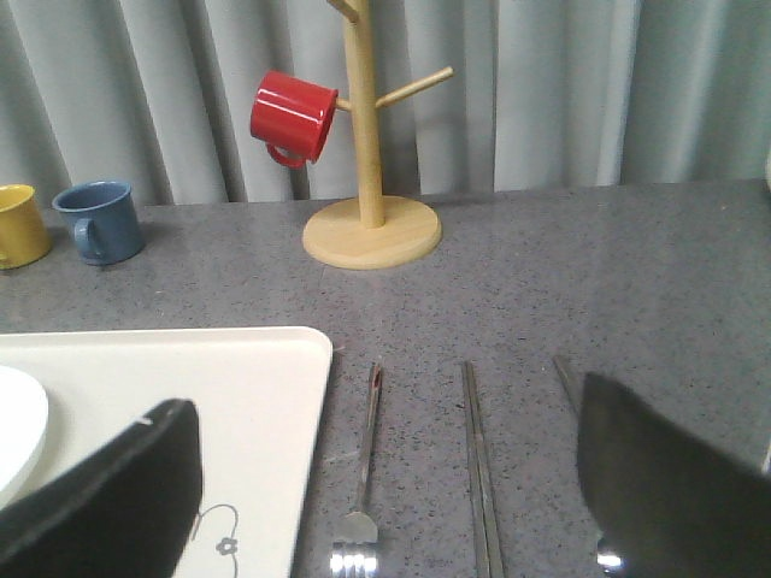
Which way along the image's horizontal axis does the round white plate near (22, 396) need to go to meet the fork near (354, 547)? Reply with left or right. Format: JSON

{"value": "right"}

Toward the round white plate near (22, 396) in the image: is the fork near (354, 547) moved up or down? Format: JSON

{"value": "up"}

